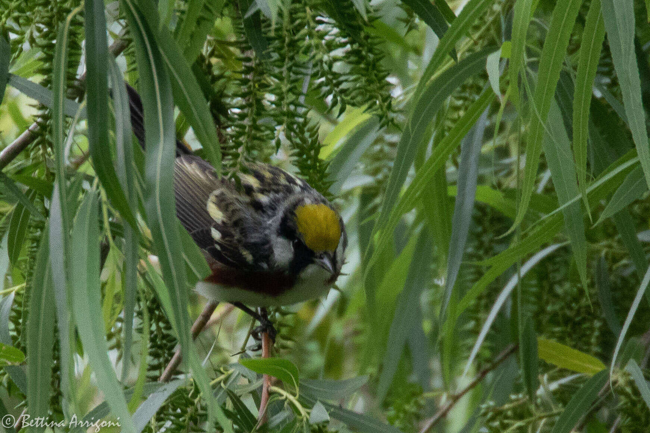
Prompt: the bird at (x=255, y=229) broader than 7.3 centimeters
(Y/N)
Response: N

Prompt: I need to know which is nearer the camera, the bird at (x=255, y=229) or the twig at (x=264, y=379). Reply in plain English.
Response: Comparing the bird at (x=255, y=229) and the twig at (x=264, y=379), the smaller distance from the camera belongs to the twig.

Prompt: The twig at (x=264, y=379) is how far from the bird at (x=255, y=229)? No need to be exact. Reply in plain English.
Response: The distance separating the bird at (x=255, y=229) and the twig at (x=264, y=379) is roughly 10 centimeters.

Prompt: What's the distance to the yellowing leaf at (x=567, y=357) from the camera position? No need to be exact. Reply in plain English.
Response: From the lens, the yellowing leaf at (x=567, y=357) is about 37 centimeters away.

